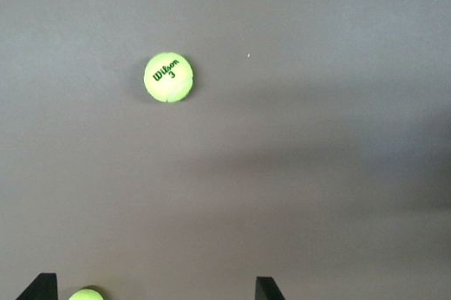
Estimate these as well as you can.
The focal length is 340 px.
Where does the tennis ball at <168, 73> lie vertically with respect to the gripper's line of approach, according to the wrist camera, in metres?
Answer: 0.163 meters up.
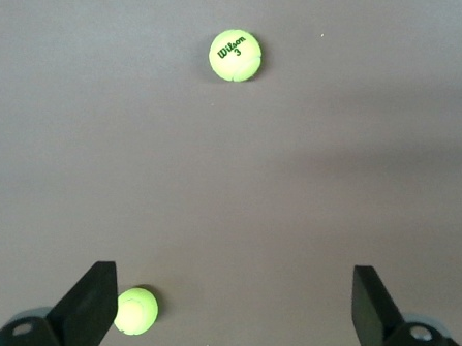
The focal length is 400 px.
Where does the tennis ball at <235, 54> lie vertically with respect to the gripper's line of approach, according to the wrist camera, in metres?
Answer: 0.136 meters up.
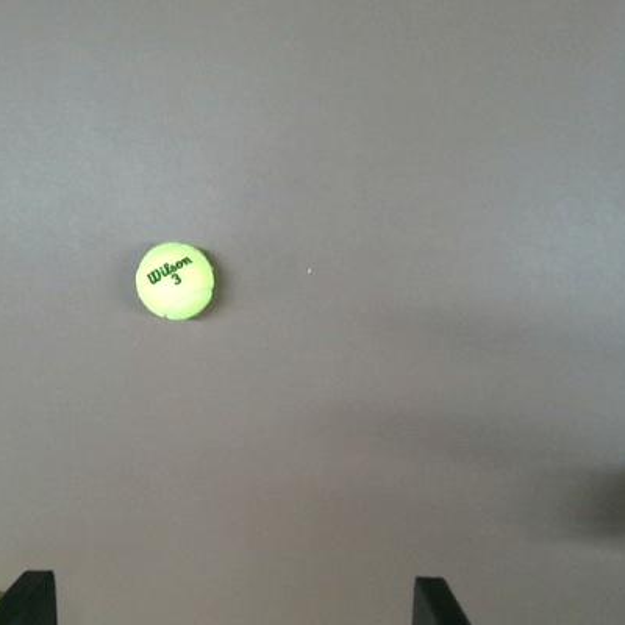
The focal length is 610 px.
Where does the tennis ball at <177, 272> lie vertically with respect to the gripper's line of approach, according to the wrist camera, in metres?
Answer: 0.124 meters up.
